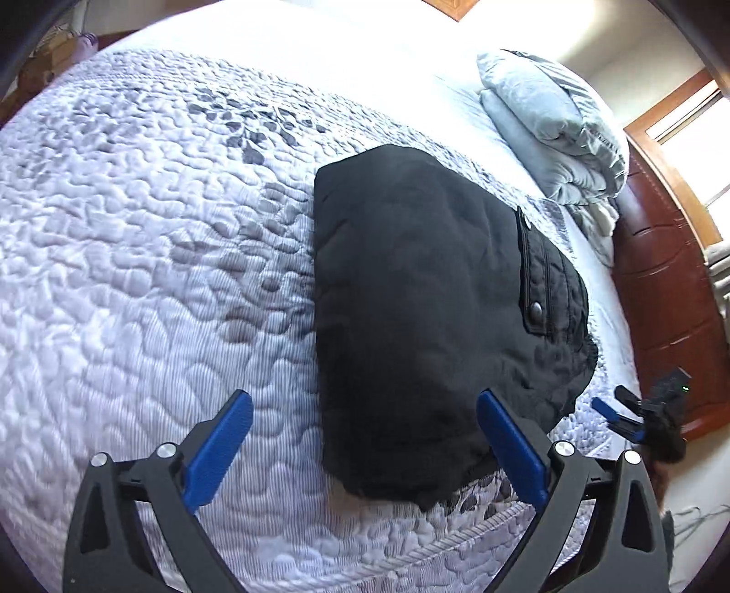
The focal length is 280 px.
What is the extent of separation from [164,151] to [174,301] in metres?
0.16

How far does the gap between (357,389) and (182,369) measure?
104 millimetres

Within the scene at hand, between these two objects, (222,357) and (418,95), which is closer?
(222,357)

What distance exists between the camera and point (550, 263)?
23.5 centimetres

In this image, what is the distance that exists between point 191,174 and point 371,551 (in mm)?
335

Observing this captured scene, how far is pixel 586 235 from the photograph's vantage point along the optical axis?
2.691 ft

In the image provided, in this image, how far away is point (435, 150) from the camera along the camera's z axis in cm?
46.5

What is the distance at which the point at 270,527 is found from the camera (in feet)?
0.41

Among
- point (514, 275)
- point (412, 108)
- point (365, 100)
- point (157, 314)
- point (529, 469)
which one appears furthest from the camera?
point (412, 108)

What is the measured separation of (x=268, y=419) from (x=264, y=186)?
19.5 cm

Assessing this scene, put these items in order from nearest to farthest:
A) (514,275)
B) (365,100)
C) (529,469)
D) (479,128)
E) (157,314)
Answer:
(529,469), (157,314), (514,275), (365,100), (479,128)

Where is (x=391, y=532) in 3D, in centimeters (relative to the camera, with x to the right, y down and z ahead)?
(2.1, 16.6, 16.1)

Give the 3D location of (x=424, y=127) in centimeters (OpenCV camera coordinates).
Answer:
(13.1, -39.4, 50.2)

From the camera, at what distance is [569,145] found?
0.67 metres

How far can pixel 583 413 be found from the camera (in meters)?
0.35

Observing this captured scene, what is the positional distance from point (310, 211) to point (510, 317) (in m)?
0.19

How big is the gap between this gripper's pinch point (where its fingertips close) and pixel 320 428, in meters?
0.06

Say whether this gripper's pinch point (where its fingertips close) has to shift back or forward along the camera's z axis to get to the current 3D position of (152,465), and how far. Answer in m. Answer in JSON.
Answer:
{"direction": "back", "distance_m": 0.077}

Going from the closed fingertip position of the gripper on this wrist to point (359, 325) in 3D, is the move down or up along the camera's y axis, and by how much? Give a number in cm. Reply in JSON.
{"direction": "up", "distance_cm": 2.8}

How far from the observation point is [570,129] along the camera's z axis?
581mm

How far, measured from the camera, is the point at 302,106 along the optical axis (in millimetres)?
322

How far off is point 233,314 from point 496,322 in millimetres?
179

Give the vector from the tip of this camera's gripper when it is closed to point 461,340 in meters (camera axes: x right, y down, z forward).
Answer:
(0.054, -0.019, 0.016)

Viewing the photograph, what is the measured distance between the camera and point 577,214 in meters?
0.82

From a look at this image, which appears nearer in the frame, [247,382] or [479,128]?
[247,382]

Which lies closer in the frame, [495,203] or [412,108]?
[495,203]

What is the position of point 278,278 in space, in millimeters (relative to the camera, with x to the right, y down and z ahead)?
(-62, -23, 195)
